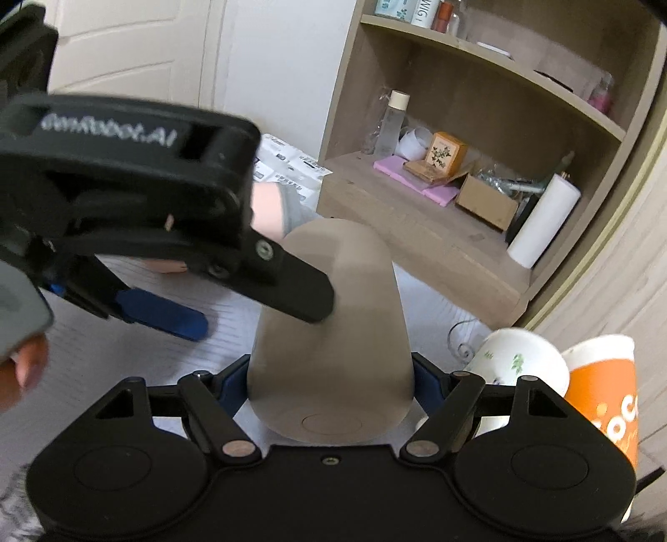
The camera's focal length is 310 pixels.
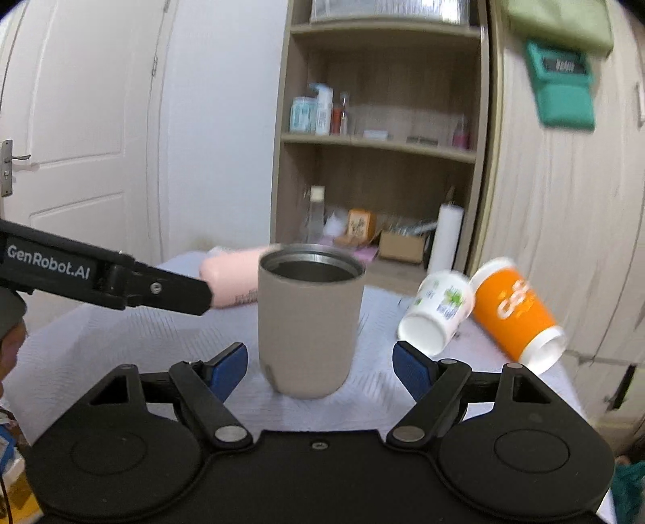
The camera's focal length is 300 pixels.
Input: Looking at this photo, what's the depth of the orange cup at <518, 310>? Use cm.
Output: Depth: 27.2 cm.
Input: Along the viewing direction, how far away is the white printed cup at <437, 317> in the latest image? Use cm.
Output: The camera is 26.5 cm from the white printed cup at <437, 317> in the latest image.
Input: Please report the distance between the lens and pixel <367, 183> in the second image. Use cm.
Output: That's 90.1 cm.
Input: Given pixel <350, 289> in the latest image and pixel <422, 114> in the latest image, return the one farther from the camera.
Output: My answer is pixel <422, 114> in the latest image.
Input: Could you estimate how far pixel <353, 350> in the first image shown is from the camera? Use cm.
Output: Estimated at 10.3 cm.
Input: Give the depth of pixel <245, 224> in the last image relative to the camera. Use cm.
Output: 122.3 cm.
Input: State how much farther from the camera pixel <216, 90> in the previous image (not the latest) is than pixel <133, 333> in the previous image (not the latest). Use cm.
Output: The gap is 89.2 cm.
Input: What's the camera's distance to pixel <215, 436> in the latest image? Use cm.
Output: 5.4 cm from the camera.
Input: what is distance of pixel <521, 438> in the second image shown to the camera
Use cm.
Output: It's about 4.7 cm away.
